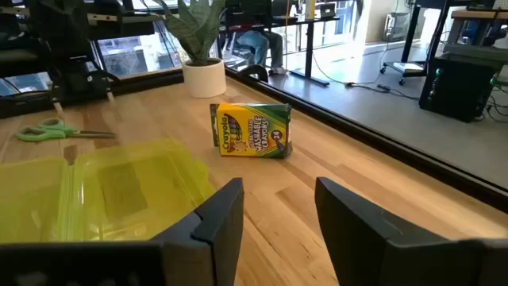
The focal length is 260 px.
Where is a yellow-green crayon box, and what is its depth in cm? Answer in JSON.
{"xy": [251, 128], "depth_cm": 36.1}
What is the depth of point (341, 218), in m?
0.079
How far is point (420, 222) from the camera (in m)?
0.271
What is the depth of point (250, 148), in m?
0.375
